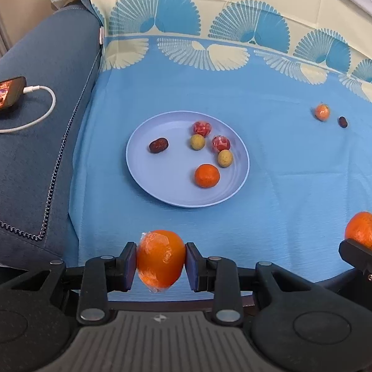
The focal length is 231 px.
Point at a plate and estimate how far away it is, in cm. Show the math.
Location: (144, 183)
Opposite edges: (125, 159), (249, 159)
Span in pixels = 249 − 125 = 124 px
True span ≈ 20.0 cm
Depth = focal length × true span / span in pixels = 231 × 20.0 / 124 = 37.3 cm
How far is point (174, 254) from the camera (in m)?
0.13
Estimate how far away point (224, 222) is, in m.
0.32
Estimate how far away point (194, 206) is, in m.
0.31
